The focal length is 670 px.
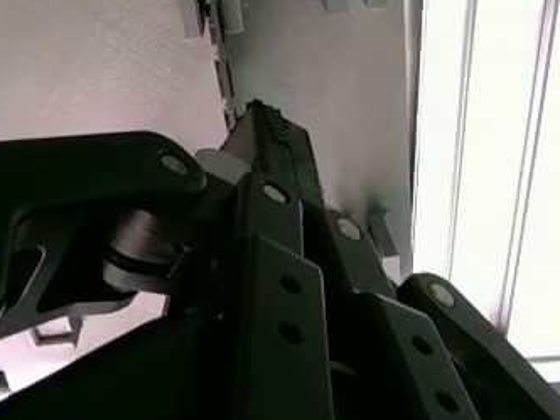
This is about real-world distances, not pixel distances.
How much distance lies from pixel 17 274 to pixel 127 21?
0.11 meters

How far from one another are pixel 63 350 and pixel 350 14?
0.16 m

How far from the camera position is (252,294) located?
0.295ft

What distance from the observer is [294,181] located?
0.14m

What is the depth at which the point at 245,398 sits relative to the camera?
0.236 feet

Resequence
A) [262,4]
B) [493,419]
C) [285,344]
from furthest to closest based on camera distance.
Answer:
1. [262,4]
2. [493,419]
3. [285,344]

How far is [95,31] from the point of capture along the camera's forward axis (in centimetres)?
18.6

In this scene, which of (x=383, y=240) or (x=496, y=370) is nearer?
(x=496, y=370)

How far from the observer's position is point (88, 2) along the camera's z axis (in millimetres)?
181

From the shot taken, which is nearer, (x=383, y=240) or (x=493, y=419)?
(x=493, y=419)

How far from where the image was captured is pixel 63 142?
10.5 cm

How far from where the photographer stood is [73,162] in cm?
10.3

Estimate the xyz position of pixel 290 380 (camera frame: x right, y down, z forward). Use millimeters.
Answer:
(1, 20, 79)

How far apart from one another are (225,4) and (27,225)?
0.09 meters

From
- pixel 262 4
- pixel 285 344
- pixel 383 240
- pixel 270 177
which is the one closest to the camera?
pixel 285 344

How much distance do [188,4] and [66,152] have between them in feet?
0.23

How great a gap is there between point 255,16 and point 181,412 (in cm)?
13.6

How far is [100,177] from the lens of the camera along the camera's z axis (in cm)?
10.3

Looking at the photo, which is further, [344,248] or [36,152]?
[344,248]

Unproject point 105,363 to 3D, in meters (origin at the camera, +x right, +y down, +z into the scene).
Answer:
(-0.020, 0.018, 0.077)

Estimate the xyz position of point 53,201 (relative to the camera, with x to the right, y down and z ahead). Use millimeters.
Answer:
(-32, -1, 93)

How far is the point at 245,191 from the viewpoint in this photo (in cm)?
12.1

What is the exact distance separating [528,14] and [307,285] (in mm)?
138
